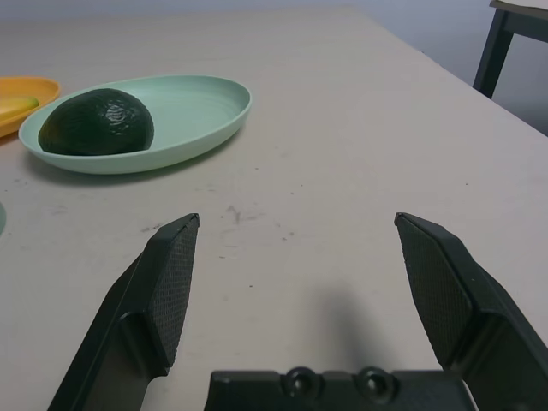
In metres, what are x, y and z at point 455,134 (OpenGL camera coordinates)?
(0.161, 0.062, -0.290)

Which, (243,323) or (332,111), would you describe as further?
(332,111)

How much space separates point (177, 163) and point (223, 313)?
15.1cm

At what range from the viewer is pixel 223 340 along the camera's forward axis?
0.15m

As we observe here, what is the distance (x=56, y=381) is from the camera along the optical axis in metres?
0.14

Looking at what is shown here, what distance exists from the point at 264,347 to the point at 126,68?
484 millimetres

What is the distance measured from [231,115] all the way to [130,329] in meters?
0.27

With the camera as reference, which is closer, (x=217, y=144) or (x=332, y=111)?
(x=217, y=144)

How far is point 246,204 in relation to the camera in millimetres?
224

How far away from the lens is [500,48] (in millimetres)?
694

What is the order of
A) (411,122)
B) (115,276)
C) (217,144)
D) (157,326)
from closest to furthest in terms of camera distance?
(157,326) → (115,276) → (217,144) → (411,122)

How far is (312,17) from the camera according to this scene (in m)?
0.74

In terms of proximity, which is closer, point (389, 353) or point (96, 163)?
point (389, 353)

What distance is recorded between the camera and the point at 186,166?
26.7 centimetres

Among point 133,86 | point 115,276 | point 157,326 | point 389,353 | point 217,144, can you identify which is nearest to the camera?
point 157,326

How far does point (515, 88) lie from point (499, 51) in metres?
0.44

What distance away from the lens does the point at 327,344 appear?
143 mm

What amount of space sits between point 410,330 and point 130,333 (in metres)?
0.12

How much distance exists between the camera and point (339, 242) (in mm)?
192

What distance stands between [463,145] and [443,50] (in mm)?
861

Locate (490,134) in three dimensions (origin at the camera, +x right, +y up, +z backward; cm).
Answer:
(18.9, 6.0, -28.6)

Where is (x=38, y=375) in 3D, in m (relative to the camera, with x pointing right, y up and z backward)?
(-0.096, -0.071, -0.138)

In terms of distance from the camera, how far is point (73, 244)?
0.20 metres
